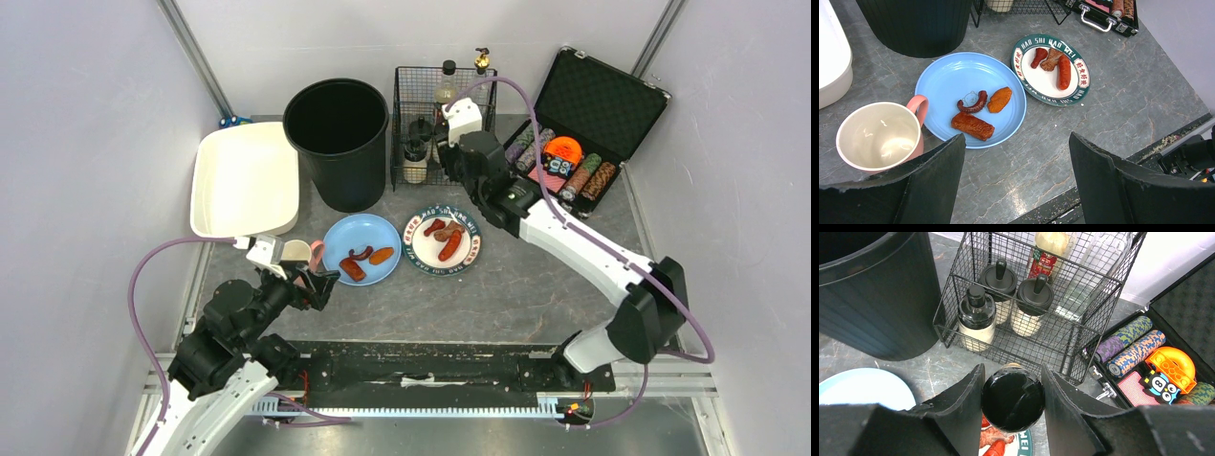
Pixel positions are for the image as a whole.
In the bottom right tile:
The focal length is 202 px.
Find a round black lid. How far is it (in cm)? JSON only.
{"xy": [1013, 402], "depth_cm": 12.6}
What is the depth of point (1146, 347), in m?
0.44
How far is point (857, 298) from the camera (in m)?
0.20
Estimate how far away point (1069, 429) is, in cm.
7.1
